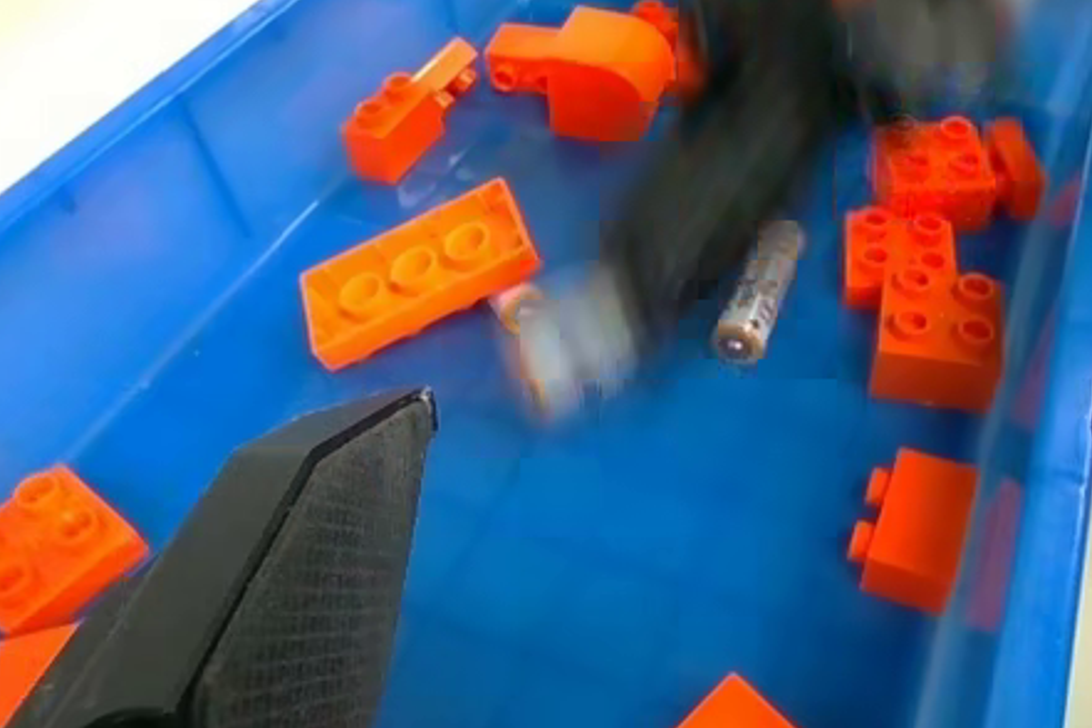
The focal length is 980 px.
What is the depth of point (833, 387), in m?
0.247
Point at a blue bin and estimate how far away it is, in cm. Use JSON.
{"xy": [632, 555], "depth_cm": 21.9}
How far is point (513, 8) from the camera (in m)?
0.369
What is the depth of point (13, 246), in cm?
21.3
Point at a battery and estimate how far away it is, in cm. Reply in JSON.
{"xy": [746, 325], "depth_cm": 23.9}
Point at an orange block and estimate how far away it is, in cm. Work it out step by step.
Pixel: (466, 251)
Edge pixels: (307, 327), (523, 223)
Apparent size = sqrt((523 - 307)^2 + (327 - 223)^2) = 240 px
True size ≈ 6.1 cm
Distance from the camera = focal length * true size / apparent size = 980 * 6.1 / 240 = 24.9 cm
